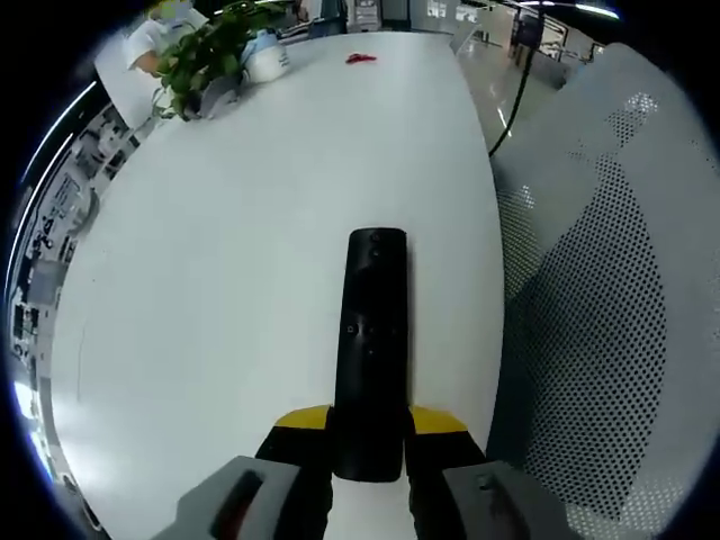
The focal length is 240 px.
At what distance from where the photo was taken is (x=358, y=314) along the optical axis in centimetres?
11.6

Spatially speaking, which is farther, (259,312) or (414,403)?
(259,312)

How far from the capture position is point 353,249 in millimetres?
129

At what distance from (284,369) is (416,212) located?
5.73 inches

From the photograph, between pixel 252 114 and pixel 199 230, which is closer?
pixel 199 230

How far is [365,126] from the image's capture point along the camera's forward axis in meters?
0.22

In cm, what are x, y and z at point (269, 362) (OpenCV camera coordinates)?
(-6.7, 4.8, 13.9)

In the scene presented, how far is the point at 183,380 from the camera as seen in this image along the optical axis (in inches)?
5.33

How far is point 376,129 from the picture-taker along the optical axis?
21.9cm

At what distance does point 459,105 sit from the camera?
0.24 meters

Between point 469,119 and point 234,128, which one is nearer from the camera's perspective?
point 469,119

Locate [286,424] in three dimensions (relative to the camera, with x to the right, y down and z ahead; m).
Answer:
(-0.035, 0.055, 0.081)

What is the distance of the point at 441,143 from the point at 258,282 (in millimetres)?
217

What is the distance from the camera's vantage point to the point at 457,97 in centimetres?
25.3

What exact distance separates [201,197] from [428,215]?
25.0 cm

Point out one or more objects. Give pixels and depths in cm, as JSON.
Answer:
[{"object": "white bench", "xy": [225, 259], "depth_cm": 17.2}, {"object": "black remote control", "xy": [371, 349], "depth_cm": 11.1}]

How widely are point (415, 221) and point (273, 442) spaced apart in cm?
16.2

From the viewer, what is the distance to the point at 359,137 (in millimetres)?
215
